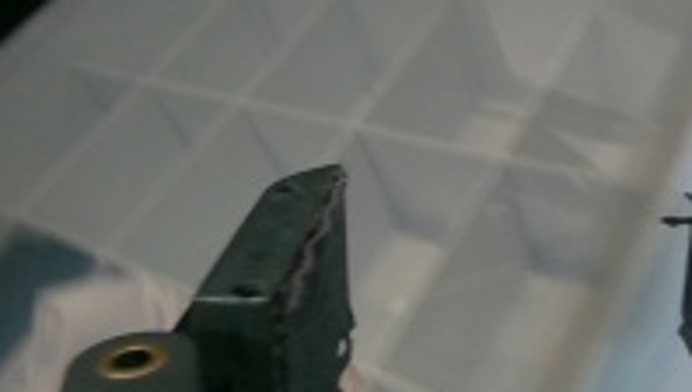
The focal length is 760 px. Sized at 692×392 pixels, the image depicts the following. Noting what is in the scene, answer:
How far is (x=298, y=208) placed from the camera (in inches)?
3.56

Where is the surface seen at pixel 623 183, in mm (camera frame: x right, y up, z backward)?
(81, 3, -212)

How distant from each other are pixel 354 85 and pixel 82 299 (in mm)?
121

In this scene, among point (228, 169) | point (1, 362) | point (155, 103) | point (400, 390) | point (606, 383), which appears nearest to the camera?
point (606, 383)

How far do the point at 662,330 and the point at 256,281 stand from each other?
0.182m

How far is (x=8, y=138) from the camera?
0.364m

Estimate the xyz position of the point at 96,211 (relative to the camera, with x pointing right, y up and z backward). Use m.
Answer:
(-0.093, -0.006, -0.305)

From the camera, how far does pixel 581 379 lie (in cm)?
15.8

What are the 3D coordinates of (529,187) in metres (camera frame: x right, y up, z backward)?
(0.058, 0.003, -0.235)

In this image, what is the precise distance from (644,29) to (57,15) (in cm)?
27.9

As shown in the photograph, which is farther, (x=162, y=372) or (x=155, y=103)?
(x=155, y=103)

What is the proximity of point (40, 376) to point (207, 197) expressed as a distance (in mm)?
82

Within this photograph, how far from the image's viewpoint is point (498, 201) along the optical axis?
235mm

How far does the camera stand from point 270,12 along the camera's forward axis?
1.154 feet

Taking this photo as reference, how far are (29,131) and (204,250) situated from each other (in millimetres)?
131

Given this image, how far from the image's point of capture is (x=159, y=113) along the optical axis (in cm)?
33.5

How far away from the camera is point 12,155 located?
13.95 inches

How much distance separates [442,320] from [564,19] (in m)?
0.130

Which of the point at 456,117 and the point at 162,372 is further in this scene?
the point at 456,117

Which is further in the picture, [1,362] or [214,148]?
[214,148]

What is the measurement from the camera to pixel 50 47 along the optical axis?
387 mm

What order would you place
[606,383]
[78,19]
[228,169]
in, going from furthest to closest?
[78,19] > [228,169] > [606,383]

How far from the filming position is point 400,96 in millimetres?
283
